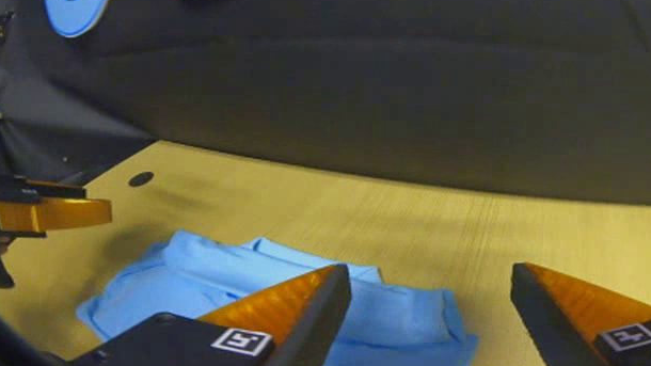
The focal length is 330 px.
Nearer to camera: the spot at pixel (644, 275), or the spot at pixel (280, 229)? spot at pixel (644, 275)
Nearer to camera: the spot at pixel (342, 180), or the spot at pixel (435, 243)? spot at pixel (435, 243)
Nearer to camera: the spot at pixel (495, 196), or the spot at pixel (329, 335)? spot at pixel (329, 335)
Could you estimate how far the spot at pixel (584, 18) is from the camera in metres? No need to be exact. Digits only. 0.15
How long would a straight line from the spot at pixel (495, 196) to the spot at pixel (435, 243) be in metres? No need to be exact. Digits only. 0.12
Quick check: how far is the spot at pixel (329, 335) from the spot at pixel (584, 18) in metres? No need to be exact. Digits only. 0.29
